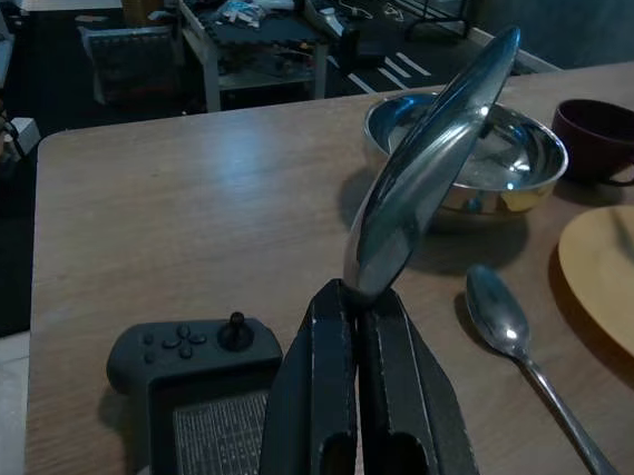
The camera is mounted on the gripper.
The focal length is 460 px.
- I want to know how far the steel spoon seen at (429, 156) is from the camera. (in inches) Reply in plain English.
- From where the picture was taken, the steel spoon seen at (429, 156) is about 3 in away.
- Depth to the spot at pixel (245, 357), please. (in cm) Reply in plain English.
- Along the camera's viewing axis, the spot at pixel (245, 357) is 24 cm out.
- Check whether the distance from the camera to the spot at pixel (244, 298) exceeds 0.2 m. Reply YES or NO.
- YES
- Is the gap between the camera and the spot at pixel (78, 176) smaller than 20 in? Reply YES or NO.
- YES
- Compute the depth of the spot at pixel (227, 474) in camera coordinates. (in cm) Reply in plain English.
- Looking through the camera, the spot at pixel (227, 474) is about 20 cm away.
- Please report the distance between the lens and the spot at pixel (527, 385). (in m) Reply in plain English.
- Along the camera's viewing axis, the spot at pixel (527, 385) is 0.28 m out.
